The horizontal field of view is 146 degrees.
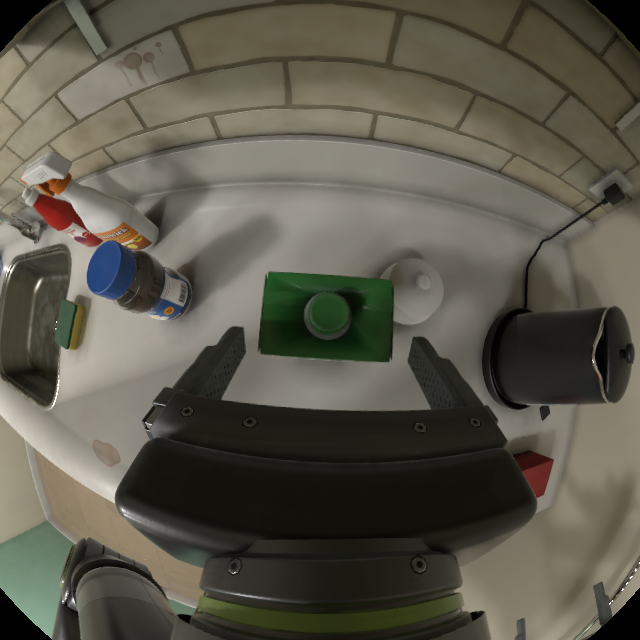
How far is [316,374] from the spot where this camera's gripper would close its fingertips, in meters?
0.198

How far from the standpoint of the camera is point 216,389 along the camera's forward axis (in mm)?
114

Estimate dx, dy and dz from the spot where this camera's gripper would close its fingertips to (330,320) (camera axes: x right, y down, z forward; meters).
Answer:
(0.001, -0.016, -0.009)

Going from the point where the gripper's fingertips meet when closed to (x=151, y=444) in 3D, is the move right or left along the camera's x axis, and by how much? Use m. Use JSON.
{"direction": "left", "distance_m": 0.051}

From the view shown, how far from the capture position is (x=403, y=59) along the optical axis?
153 millimetres

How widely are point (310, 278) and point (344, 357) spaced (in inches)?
2.31

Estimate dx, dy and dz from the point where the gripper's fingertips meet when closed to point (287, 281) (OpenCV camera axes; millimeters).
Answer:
(-28, -43, 9)

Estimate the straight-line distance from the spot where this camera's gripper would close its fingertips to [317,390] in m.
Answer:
0.203

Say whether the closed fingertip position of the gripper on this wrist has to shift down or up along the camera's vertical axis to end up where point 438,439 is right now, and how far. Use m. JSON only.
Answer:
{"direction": "down", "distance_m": 0.018}

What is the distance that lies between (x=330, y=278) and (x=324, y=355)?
0.053m

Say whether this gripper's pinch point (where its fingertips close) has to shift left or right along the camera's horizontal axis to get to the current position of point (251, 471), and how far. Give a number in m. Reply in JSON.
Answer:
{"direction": "left", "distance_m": 0.022}

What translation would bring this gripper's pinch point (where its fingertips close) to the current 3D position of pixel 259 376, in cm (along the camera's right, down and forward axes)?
(-9.3, 6.5, 18.7)

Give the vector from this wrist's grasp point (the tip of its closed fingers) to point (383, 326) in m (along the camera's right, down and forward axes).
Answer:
(0.038, -0.012, 0.005)

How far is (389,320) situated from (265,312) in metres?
0.085

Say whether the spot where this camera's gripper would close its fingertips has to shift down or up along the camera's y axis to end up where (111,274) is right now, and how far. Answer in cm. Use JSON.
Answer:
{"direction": "up", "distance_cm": 6.5}

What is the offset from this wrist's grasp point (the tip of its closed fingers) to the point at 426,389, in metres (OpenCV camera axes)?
(0.055, 0.023, -0.033)

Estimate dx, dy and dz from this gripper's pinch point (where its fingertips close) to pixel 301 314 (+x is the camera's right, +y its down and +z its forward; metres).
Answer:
(-0.018, -0.020, 0.006)

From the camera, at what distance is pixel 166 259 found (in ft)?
1.228

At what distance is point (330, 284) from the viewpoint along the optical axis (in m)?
0.172

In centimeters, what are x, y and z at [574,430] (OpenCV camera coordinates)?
(59.4, 25.8, 32.7)
